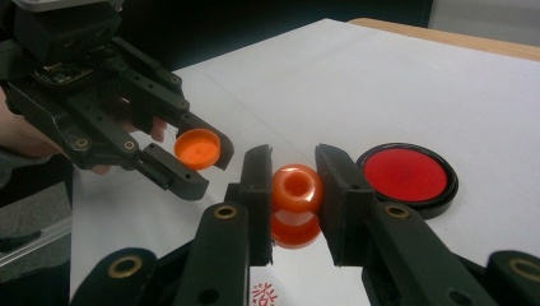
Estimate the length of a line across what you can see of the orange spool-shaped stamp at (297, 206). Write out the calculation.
True size ≈ 2.8 cm
Edges: (296, 248), (298, 165)
Size in pixels = √((298 - 296)² + (248 - 165)²) = 83 px
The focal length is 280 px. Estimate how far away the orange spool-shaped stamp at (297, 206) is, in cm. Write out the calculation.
Depth = focal length · true size / size in pixels = 280 · 2.8 / 83 = 9.4 cm
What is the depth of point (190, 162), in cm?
15.7
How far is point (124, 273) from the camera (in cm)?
5.5
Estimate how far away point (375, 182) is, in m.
0.199
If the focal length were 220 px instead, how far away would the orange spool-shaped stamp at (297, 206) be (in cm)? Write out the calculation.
Depth = focal length · true size / size in pixels = 220 · 2.8 / 83 = 7.4 cm
